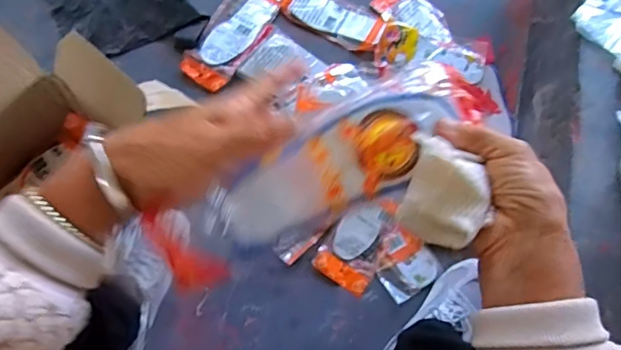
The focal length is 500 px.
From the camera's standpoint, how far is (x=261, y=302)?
0.756 metres

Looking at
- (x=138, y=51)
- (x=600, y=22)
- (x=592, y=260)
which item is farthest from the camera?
(x=138, y=51)

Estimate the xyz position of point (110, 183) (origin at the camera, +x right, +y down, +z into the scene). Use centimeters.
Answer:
(-11.5, 0.4, 29.1)

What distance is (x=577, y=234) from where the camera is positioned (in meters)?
0.655

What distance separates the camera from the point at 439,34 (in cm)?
89.8

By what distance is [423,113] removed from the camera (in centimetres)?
34.7

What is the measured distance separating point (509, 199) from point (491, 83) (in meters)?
0.626

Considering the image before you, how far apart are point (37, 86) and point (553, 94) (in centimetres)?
71.9

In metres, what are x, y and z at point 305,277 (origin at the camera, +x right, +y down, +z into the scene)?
(-0.007, 0.152, 0.768)

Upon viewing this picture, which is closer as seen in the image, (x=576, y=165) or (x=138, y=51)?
(x=576, y=165)

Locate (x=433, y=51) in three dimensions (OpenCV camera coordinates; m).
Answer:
(0.219, -0.220, 0.877)

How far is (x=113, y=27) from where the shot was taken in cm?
84.6

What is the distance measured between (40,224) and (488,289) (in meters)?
0.259

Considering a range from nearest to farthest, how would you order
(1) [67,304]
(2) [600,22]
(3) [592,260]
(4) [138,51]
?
(1) [67,304], (3) [592,260], (2) [600,22], (4) [138,51]

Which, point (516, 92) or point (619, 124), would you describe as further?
point (516, 92)

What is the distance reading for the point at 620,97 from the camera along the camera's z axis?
69.3cm

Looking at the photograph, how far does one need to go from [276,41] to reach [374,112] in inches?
22.19

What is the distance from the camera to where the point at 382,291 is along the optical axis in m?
0.767

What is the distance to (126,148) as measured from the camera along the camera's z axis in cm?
28.4

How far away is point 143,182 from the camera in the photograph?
0.293 m

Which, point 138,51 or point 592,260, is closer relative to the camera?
point 592,260

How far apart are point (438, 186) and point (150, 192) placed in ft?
0.583

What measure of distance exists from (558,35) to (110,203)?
73.9 cm
